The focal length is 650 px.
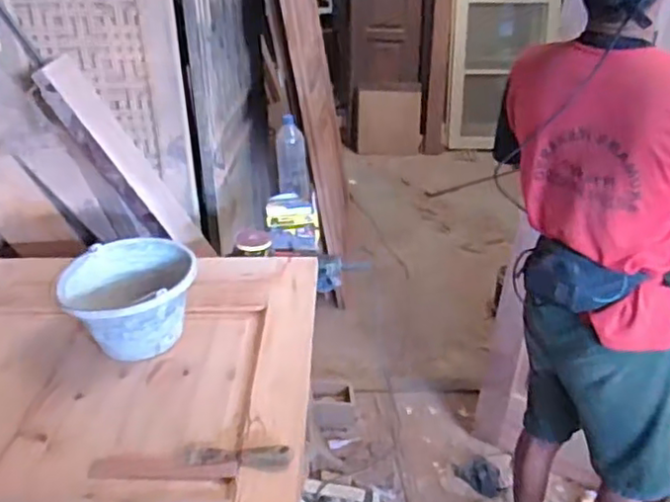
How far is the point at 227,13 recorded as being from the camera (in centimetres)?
245.6

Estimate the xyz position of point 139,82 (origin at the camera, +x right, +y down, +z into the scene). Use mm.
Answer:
(-591, -510, 1965)

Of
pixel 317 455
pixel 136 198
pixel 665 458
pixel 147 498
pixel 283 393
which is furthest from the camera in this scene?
pixel 317 455

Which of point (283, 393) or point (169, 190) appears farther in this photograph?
point (169, 190)

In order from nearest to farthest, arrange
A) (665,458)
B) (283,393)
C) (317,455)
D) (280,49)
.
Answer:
(283,393), (665,458), (317,455), (280,49)

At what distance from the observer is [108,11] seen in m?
1.861

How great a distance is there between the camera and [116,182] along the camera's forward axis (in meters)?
1.836

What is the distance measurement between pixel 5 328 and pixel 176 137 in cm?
83.9

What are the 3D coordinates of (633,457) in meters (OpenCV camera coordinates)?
(0.656, 0.452, 1.426)

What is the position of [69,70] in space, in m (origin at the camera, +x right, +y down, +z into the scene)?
(-0.720, -0.490, 1.764)

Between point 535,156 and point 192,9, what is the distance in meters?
1.213

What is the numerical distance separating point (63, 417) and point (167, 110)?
3.653 ft

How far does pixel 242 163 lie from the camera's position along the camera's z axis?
9.365 feet

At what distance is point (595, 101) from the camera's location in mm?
1122

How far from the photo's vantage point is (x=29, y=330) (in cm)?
140.8

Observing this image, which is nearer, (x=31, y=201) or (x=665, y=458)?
(x=665, y=458)

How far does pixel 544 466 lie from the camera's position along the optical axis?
1.657 metres

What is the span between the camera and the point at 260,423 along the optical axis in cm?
112.0

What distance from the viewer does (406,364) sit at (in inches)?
103.97

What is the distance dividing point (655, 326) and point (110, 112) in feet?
5.078

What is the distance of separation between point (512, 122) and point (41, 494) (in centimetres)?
110.4

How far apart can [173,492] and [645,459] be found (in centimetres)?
102.8

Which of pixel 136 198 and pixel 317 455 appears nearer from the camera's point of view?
pixel 136 198
